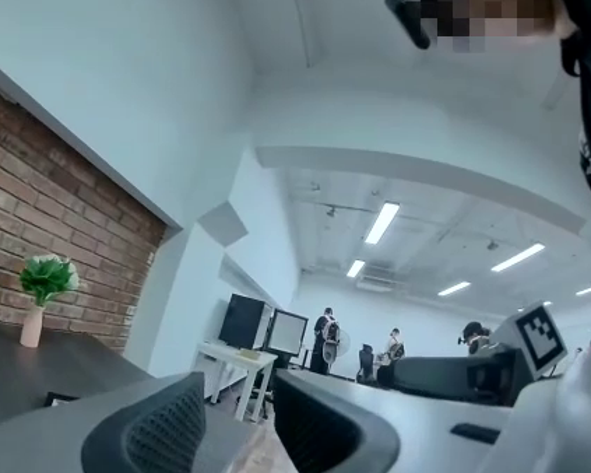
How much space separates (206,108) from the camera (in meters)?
1.106

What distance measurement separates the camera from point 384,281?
15.098 feet

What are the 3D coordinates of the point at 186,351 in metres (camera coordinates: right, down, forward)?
(-0.636, 0.692, 1.028)

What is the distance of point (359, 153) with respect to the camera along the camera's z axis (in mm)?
1323

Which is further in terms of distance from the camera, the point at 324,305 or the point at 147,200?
the point at 324,305

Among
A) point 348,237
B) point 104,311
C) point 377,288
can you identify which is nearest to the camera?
point 104,311

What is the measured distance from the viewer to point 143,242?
35.31 inches

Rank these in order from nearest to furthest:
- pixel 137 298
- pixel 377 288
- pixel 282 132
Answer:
pixel 137 298, pixel 282 132, pixel 377 288

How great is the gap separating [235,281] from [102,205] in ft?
5.024

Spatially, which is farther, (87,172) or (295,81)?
(295,81)

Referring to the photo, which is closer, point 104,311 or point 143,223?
point 104,311

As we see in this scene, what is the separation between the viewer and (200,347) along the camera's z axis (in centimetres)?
135.5

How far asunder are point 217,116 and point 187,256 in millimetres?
917

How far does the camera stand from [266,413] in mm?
1868

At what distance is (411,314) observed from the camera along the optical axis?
445.0 centimetres

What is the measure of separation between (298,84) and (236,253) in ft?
4.959

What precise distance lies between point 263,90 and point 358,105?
0.795 m

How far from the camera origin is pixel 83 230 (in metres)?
0.569

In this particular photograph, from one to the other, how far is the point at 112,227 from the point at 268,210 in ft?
5.964

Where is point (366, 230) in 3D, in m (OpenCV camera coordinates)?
(1.253, -0.126, 3.818)

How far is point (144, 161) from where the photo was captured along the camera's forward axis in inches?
28.98

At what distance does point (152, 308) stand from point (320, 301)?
420.5cm

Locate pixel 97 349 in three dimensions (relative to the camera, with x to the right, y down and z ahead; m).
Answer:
(-0.708, 0.396, 0.477)
